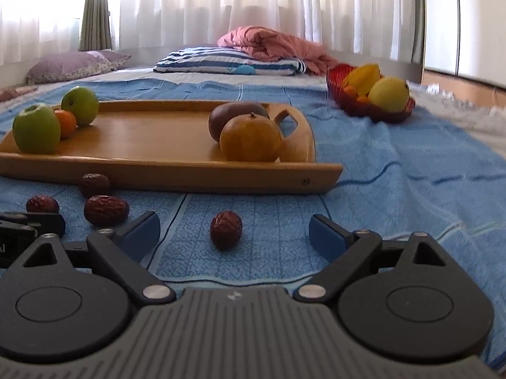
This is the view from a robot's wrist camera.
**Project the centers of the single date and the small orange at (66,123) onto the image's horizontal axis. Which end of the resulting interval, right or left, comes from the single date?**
right

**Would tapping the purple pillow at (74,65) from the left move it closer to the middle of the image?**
yes

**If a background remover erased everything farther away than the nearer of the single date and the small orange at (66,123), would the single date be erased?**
no

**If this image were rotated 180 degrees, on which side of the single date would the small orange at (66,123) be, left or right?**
right

